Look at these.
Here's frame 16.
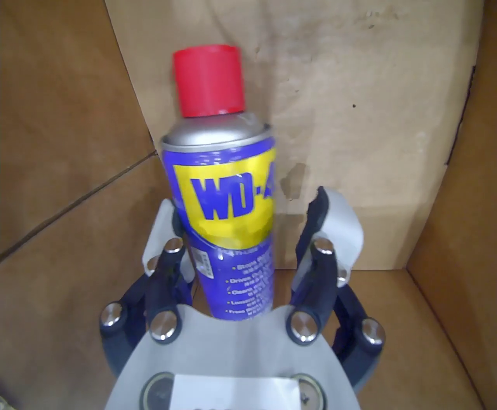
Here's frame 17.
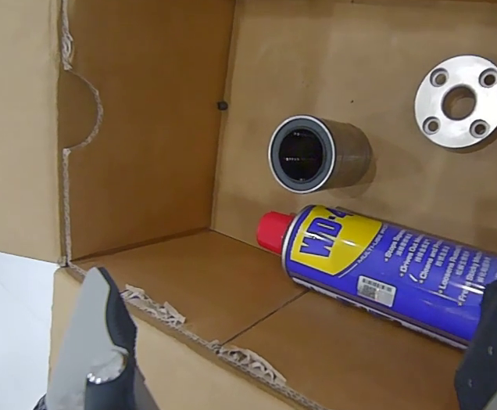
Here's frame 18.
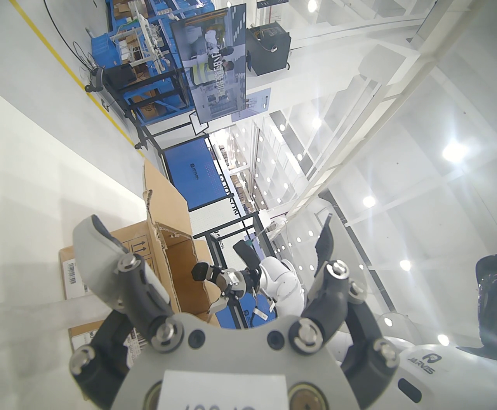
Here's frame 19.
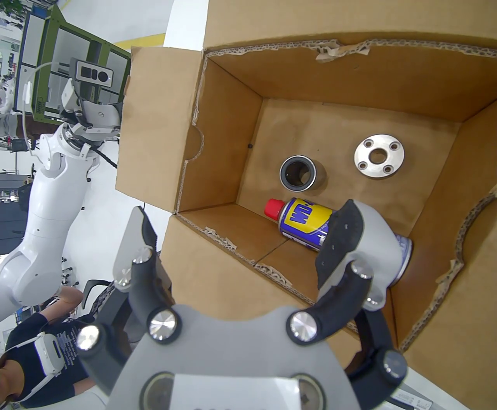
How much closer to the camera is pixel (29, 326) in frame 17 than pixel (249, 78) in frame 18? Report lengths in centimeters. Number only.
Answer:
109.4
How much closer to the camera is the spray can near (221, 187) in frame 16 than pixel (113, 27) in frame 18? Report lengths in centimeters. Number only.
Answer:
327.9
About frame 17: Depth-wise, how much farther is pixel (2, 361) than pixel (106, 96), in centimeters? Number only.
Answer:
209.3
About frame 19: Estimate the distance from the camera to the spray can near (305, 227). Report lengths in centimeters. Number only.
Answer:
26.2
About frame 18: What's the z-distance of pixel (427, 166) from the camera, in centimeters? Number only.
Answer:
381.5
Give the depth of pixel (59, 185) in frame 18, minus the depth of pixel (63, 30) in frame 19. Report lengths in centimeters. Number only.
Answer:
-79.1
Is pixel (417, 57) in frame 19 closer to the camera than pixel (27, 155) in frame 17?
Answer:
yes
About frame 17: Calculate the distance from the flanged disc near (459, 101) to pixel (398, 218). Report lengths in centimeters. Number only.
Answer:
9.6
